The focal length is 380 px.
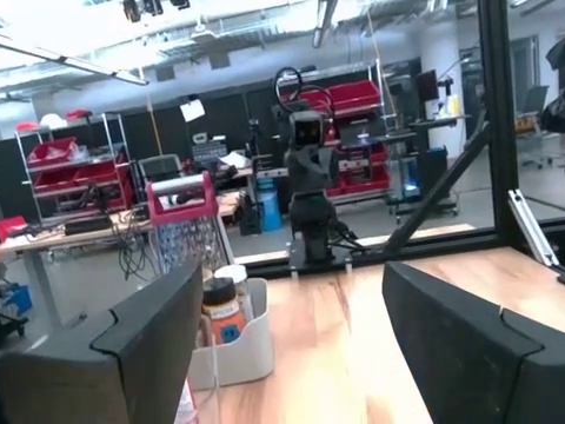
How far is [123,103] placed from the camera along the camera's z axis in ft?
14.964

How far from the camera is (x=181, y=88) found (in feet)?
15.037

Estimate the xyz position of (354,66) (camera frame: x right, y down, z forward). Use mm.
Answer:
(830, -1684, 4474)

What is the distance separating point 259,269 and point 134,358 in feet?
2.502

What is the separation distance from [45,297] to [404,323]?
10.598 ft

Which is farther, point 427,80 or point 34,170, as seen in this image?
point 34,170

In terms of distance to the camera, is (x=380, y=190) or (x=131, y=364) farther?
(x=380, y=190)

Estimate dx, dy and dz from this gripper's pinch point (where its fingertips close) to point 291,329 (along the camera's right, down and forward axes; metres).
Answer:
(0.009, 0.156, 0.463)

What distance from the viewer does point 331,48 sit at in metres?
4.566

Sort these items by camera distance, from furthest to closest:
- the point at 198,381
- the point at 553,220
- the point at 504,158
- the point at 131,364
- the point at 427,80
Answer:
1. the point at 427,80
2. the point at 553,220
3. the point at 504,158
4. the point at 198,381
5. the point at 131,364

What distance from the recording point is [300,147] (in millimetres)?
600

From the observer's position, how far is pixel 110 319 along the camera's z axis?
0.070m

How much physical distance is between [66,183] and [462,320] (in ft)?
16.757

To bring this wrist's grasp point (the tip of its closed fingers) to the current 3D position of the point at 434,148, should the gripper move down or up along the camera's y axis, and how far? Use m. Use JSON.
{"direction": "up", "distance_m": 0.634}

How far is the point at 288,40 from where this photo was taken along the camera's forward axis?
4566 mm

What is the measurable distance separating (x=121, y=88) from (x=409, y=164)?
349.2 centimetres

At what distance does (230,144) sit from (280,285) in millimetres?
4043

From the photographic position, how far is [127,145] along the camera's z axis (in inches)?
179.93

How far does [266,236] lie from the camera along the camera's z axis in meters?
3.907

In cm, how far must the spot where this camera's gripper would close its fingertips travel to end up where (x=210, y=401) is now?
39.4

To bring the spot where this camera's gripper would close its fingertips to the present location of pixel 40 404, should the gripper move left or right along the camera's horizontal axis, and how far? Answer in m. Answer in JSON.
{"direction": "left", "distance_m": 0.030}

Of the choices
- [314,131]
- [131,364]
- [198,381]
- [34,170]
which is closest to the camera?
[131,364]

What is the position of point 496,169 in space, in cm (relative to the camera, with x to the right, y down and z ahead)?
(39.9, -8.1, 73.5)

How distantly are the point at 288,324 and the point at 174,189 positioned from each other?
296 mm

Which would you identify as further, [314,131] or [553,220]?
[553,220]

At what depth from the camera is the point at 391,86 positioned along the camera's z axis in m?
4.252

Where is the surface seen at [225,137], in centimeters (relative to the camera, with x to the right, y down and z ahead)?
(-70.0, -90.7, 461.0)
